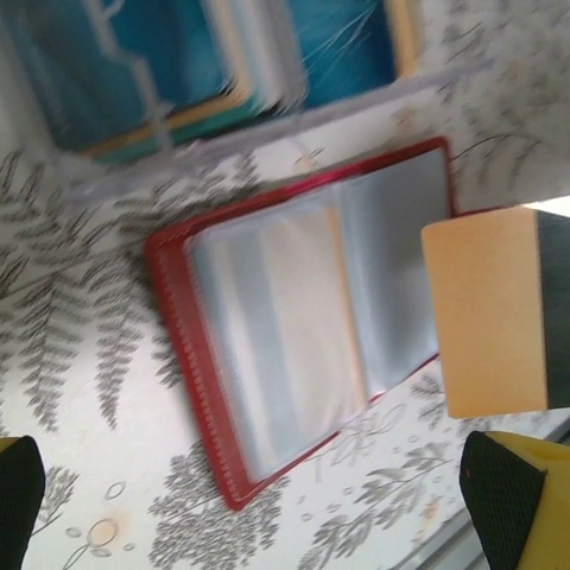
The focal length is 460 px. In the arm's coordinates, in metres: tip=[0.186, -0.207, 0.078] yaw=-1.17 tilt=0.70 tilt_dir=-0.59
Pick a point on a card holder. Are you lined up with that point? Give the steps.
Card holder: pixel (292, 290)
Going straight down, the gripper lands at: (133, 381)
Gap right in the picture ≈ 0.056 m
Gap up in the picture ≈ 0.025 m
Picture right, in the arm's axes = (cos(yaw), sin(yaw)) = (cos(-1.17), sin(-1.17)) = (0.390, -0.921)
Picture up, in the arm's axes = (-sin(yaw), cos(yaw)) = (0.921, 0.390)
Move = gap right × picture right + gap up × picture up = 0.056 × (0.390, -0.921) + 0.025 × (0.921, 0.390) = (0.045, -0.042) m
Goal = tip + move = (0.186, -0.207) + (0.045, -0.042) = (0.231, -0.249) m
Distance to move = √(0.045² + (-0.042)²) = 0.062 m
Lined up (within 0.02 m)? 0.062 ≥ 0.02, so no
